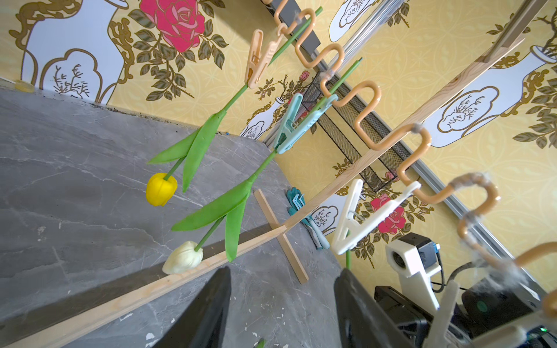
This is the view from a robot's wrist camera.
how far is the white tulip at (183, 257) in front of gripper along the direction its pointing
A: 16.3 cm
B: 10.8 cm
B

Left of the end effector or right of it, where's the white tulip at (183, 257)?
A: right
B: left
B

